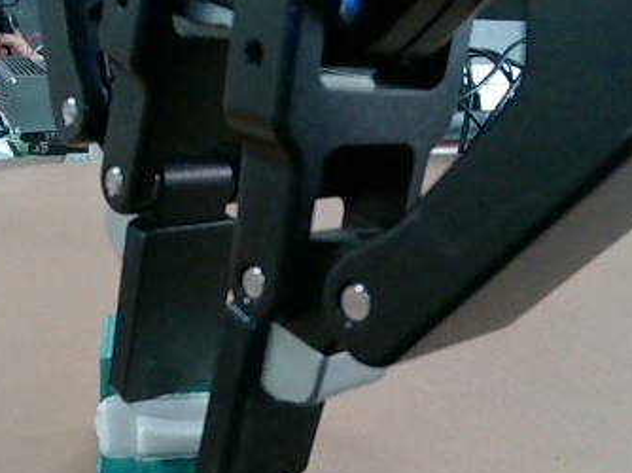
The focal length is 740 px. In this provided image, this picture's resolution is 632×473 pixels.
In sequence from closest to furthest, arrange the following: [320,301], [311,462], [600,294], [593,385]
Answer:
[320,301]
[311,462]
[593,385]
[600,294]

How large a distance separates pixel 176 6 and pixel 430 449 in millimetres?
151

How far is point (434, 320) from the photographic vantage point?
0.089 meters

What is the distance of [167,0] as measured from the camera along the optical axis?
0.115m

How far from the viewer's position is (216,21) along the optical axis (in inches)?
4.59

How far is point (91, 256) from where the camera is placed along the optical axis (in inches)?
14.35

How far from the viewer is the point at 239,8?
0.322 feet

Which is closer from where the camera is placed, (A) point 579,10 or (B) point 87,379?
(A) point 579,10

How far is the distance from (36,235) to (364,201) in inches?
12.40

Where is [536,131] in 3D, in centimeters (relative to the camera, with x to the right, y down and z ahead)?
(2.2, -1.0, 7.8)

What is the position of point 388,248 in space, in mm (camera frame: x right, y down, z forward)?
(9, 2, 92)

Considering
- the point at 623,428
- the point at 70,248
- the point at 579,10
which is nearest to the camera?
the point at 579,10

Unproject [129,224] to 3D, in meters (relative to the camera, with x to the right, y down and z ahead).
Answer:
(-0.034, -0.002, 0.133)

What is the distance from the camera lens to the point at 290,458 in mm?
129

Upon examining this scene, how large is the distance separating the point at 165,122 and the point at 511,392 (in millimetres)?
173

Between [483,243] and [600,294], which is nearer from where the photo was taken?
[483,243]

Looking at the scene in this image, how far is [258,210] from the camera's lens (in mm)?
105

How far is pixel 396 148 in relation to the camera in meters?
0.120

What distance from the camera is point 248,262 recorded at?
108 mm

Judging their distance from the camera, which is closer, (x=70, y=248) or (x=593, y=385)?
(x=593, y=385)
